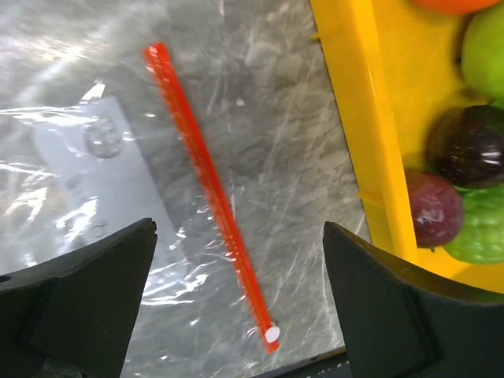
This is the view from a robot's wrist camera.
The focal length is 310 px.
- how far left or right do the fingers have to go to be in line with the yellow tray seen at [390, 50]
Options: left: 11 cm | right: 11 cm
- right: 11 cm
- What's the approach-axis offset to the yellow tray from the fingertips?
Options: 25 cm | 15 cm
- 15 cm
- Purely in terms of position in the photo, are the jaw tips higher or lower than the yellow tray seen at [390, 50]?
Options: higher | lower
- lower
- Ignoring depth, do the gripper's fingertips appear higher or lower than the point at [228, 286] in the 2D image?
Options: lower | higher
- higher
